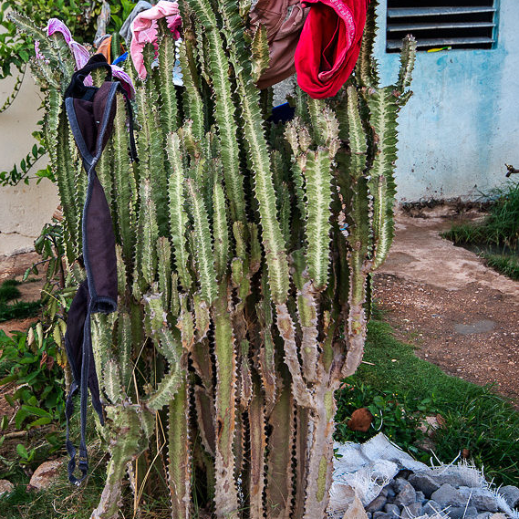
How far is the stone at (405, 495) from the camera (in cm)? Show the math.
Opposite edges: (403, 479), (403, 507)
True size ≈ 10.2 cm
Apparent size = 507 - 479 = 28 px
Focal length ≈ 610 px
Distance = focal length * true size / apparent size = 610 * 10.2 / 28 = 222.2 cm
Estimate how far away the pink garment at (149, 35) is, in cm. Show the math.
Opposite edges: (176, 2), (133, 66)
True size ≈ 25.8 cm
Apparent size = sqrt((176 - 133)^2 + (66 - 2)^2) = 77 px
Distance = focal length * true size / apparent size = 610 * 25.8 / 77 = 204.4 cm
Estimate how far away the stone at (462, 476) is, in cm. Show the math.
Opposite edges: (438, 475), (482, 477)
True size ≈ 17.2 cm
Apparent size = sqrt((482 - 438)^2 + (477 - 475)^2) = 44 px
Distance = focal length * true size / apparent size = 610 * 17.2 / 44 = 238.5 cm
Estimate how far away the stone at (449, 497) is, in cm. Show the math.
Opposite edges: (431, 499), (465, 499)
True size ≈ 12.5 cm
Apparent size = 465 - 431 = 34 px
Distance = focal length * true size / apparent size = 610 * 12.5 / 34 = 224.3 cm
